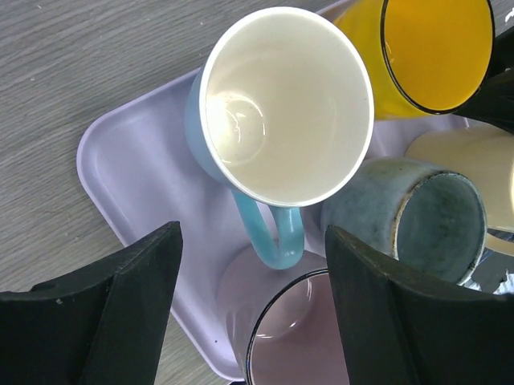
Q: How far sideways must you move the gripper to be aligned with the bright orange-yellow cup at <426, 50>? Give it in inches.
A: Around 4.6 inches right.
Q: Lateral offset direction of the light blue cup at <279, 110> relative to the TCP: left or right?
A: Right, I think.
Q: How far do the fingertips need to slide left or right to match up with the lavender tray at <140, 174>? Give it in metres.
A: My estimate is 0.076 metres left.
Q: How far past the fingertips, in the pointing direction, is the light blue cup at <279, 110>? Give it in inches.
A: Around 3.5 inches to go.
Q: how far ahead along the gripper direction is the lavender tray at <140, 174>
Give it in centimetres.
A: Close to 6.0 centimetres.
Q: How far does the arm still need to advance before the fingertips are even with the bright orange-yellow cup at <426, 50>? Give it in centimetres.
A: It's 13.0 centimetres.
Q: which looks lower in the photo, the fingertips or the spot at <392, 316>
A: In the photo, the spot at <392, 316> appears lower than the fingertips.
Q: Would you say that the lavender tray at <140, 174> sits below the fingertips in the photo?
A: No.
